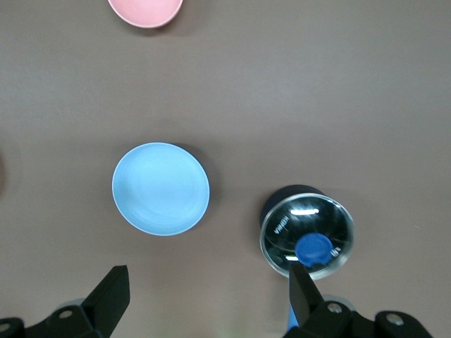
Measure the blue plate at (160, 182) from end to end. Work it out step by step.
True size ≈ 19.7 cm
Endpoints: (112, 189), (208, 189)
Size in the image = 208 − 112 = 96 px
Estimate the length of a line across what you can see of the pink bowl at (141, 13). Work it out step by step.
True size ≈ 10.0 cm
Endpoints: (117, 14), (175, 14)
Size in the image = 175 − 117 = 58 px
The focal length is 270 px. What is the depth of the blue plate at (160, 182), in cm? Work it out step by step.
Depth = focal length × true size / size in the image = 270 × 19.7 / 96 = 55.4 cm
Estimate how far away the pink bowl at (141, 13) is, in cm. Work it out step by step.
Depth = focal length × true size / size in the image = 270 × 10.0 / 58 = 46.6 cm
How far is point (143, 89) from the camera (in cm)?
53.9
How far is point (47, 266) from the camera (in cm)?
62.5
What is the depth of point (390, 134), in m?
0.534
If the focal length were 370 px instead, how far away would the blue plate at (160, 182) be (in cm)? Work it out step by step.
Depth = focal length × true size / size in the image = 370 × 19.7 / 96 = 75.9 cm
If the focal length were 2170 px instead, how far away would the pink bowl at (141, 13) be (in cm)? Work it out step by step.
Depth = focal length × true size / size in the image = 2170 × 10.0 / 58 = 374.1 cm
